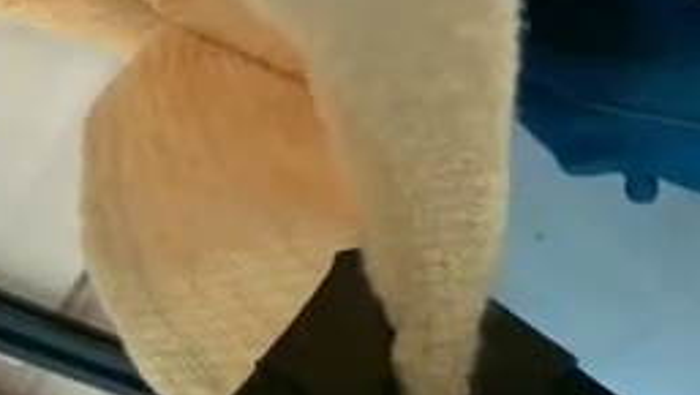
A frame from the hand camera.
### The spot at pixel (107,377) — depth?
approximately 40.7 cm

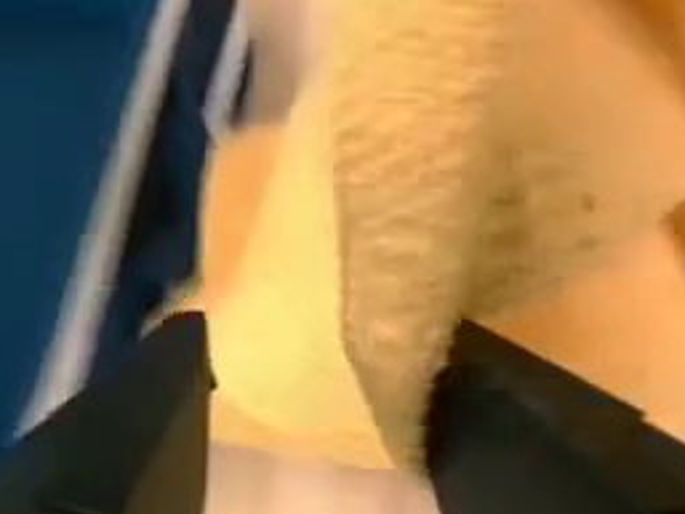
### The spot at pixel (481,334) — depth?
approximately 10.0 cm

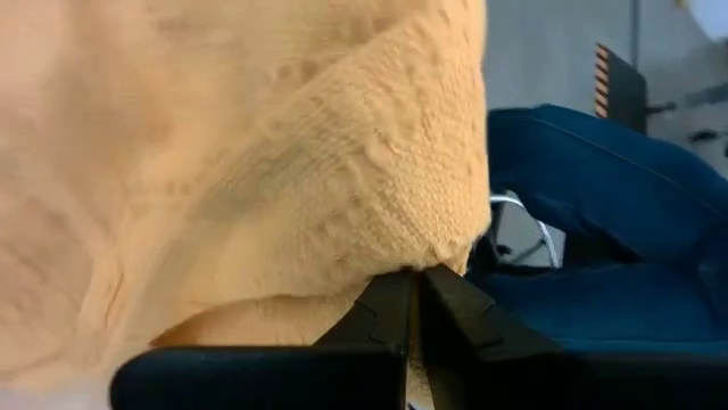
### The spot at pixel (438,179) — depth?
approximately 9.5 cm

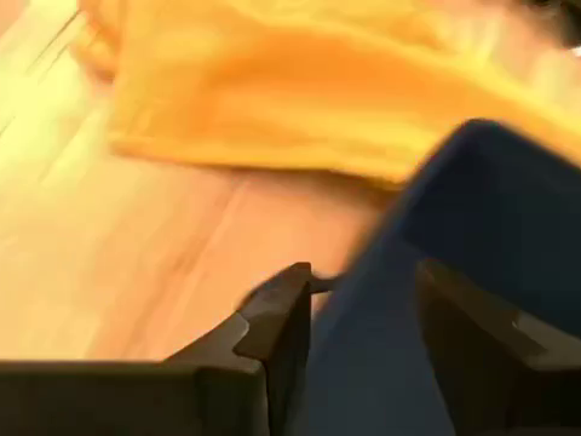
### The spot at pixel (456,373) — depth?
approximately 7.9 cm

